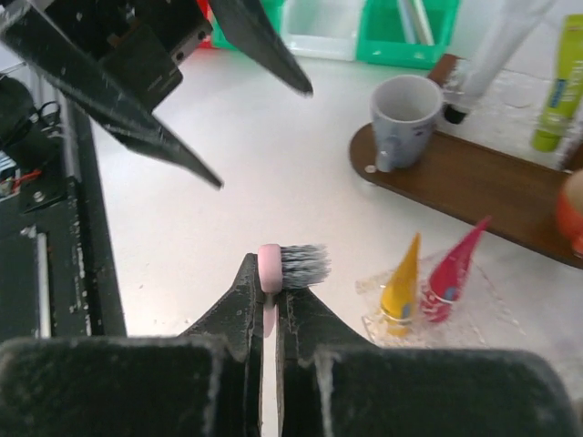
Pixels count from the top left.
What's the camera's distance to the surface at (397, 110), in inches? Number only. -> 16.8
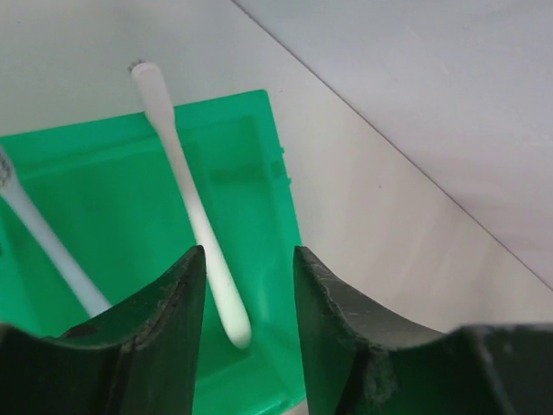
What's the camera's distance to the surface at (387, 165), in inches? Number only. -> 12.0
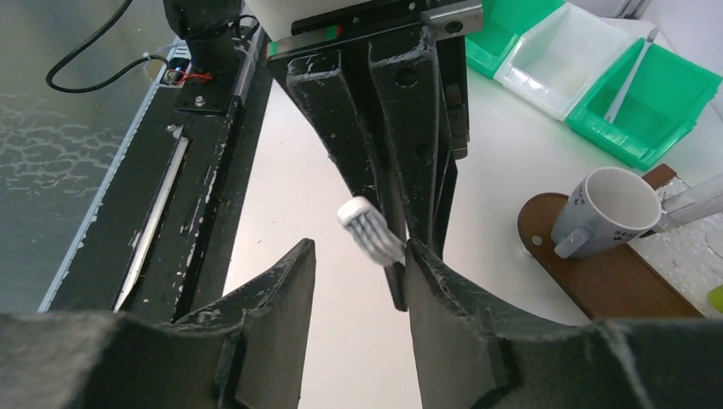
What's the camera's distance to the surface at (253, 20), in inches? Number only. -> 23.9
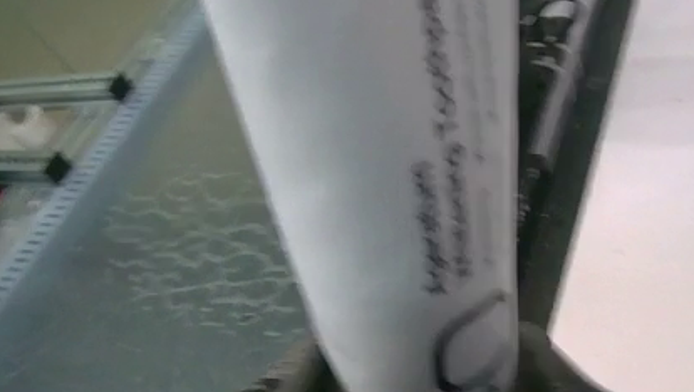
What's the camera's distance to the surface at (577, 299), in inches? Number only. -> 17.4
